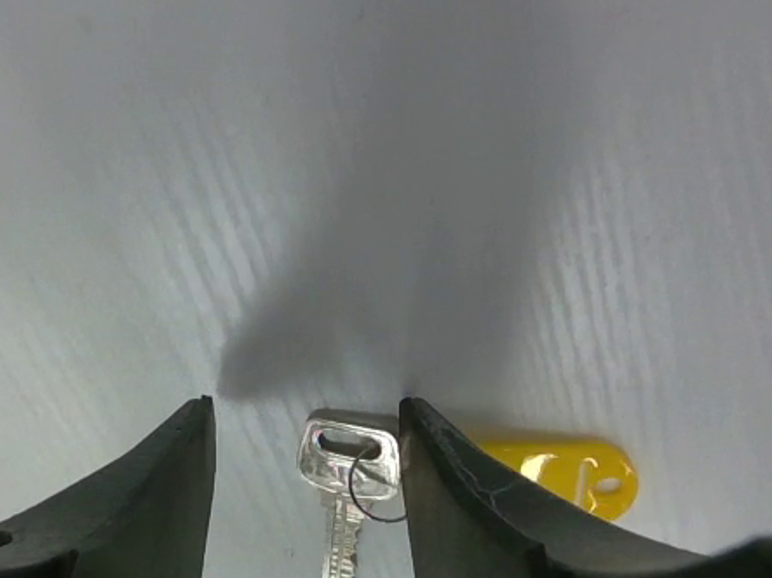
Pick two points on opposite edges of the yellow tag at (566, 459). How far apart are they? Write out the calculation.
True size ≈ 2.7 cm
Opposite edges: (521, 434), (636, 497)
Size in the image = √((636 − 521)² + (497 − 434)²) = 131 px
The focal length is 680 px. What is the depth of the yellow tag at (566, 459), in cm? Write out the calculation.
Distance from the camera = focal length × true size ÷ size in the image = 680 × 2.7 ÷ 131 = 14.0 cm
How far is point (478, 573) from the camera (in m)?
0.081
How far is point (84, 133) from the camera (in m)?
0.141
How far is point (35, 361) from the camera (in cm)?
16.7
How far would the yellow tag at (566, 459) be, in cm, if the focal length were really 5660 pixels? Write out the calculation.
Distance from the camera = focal length × true size ÷ size in the image = 5660 × 2.7 ÷ 131 = 116.7 cm
